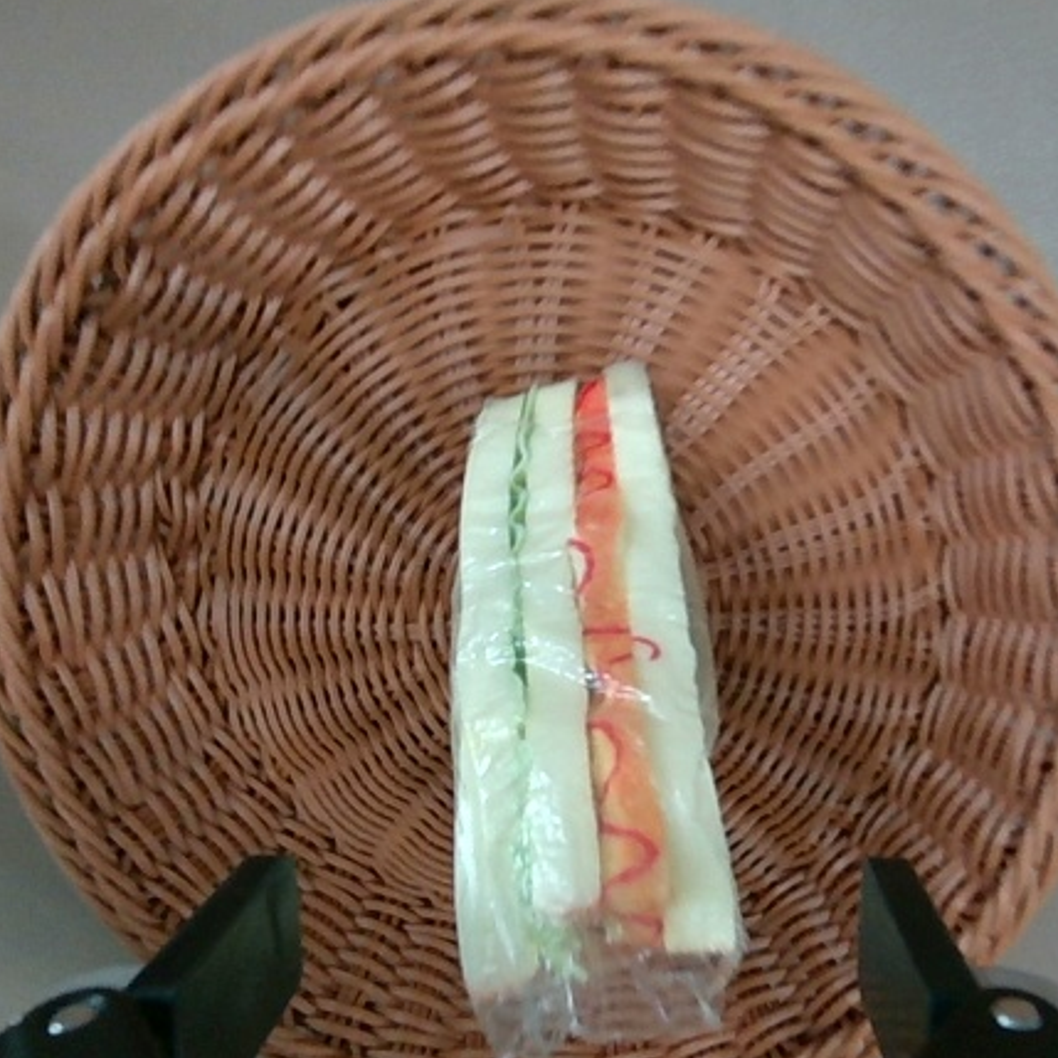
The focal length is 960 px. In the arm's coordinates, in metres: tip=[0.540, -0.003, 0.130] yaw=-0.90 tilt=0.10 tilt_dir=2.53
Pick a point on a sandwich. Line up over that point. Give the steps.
Sandwich: pixel (588, 726)
Where the gripper would land: (594, 846)
Gap right in the picture ≈ -0.003 m
Gap up in the picture ≈ 0.017 m
Picture right, in the arm's axes = (cos(yaw), sin(yaw)) = (cos(-0.90), sin(-0.90)) = (0.622, -0.783)
Picture up, in the arm's axes = (-sin(yaw), cos(yaw)) = (0.783, 0.622)
Move = gap right × picture right + gap up × picture up = -0.003 × (0.622, -0.783) + 0.017 × (0.783, 0.622) = (0.011, 0.013) m
Goal = tip + move = (0.540, -0.003) + (0.011, 0.013) = (0.551, 0.010) m
Length of the move = √(0.011² + 0.013²) = 0.017 m
Lined up before moving (within 0.02 m)? 0.017 < 0.02, so yes
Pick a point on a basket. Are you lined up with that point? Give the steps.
Basket: pixel (181, 403)
Where the gripper would land: (594, 846)
Gap right in the picture ≈ -0.129 m
Gap up in the picture ≈ 0.078 m
Picture right, in the arm's axes = (cos(yaw), sin(yaw)) = (cos(-0.90), sin(-0.90)) = (0.622, -0.783)
Picture up, in the arm's axes = (-sin(yaw), cos(yaw)) = (0.783, 0.622)
Move = gap right × picture right + gap up × picture up = -0.129 × (0.622, -0.783) + 0.078 × (0.783, 0.622) = (-0.019, 0.150) m
Goal = tip + move = (0.540, -0.003) + (-0.019, 0.150) = (0.521, 0.147) m
Length of the move = √((-0.019)² + 0.150²) = 0.151 m
Lined up (within 0.02 m)? 0.151 ≥ 0.02, so no
